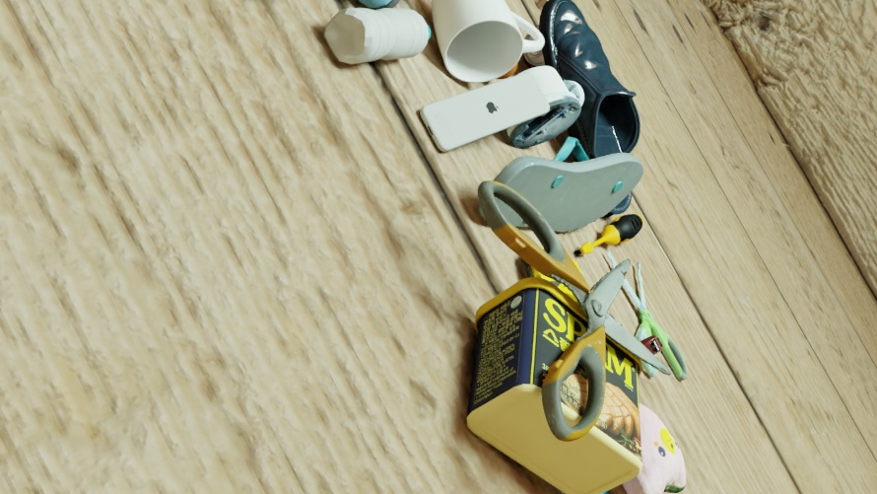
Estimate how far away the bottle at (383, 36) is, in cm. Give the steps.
Opposite edges: (324, 36), (430, 36)
True size across the line of sight: about 9.1 cm
Size in the image = 430 - 324 = 106 px
Focal length: about 900 px
Distance = focal length * true size / size in the image = 900 * 9.1 / 106 = 77.3 cm
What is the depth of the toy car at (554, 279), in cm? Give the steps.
Opposite edges: (521, 260), (579, 297)
True size across the line of sight: about 6.4 cm
Size in the image = sqrt((579 - 521)^2 + (297 - 260)^2) = 69 px
Distance = focal length * true size / size in the image = 900 * 6.4 / 69 = 83.5 cm
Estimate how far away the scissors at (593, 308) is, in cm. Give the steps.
Opposite edges: (493, 180), (575, 440)
True size across the line of sight: about 20.0 cm
Size in the image = sqrt((575 - 493)^2 + (440 - 180)^2) = 273 px
Distance = focal length * true size / size in the image = 900 * 20.0 / 273 = 65.9 cm
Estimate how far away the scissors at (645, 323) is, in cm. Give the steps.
Opposite edges: (607, 249), (650, 377)
True size across the line of sight: about 15.1 cm
Size in the image = sqrt((650 - 607)^2 + (377 - 249)^2) = 135 px
Distance = focal length * true size / size in the image = 900 * 15.1 / 135 = 100.7 cm
